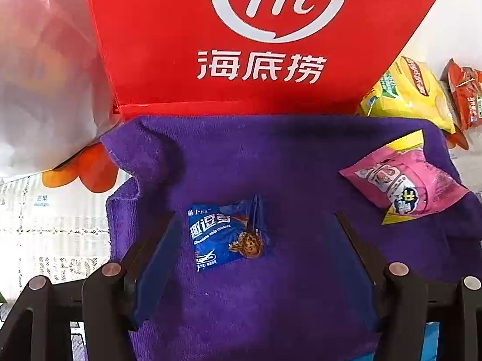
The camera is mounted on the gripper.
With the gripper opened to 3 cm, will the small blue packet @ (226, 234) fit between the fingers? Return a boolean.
false
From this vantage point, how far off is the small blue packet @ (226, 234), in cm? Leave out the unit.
19.3
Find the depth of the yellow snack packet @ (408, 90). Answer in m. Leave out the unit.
0.294
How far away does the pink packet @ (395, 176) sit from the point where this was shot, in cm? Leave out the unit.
21.2
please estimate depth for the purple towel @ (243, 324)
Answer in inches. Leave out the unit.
6.7
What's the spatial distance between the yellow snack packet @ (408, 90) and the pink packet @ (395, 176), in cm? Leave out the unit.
14.2
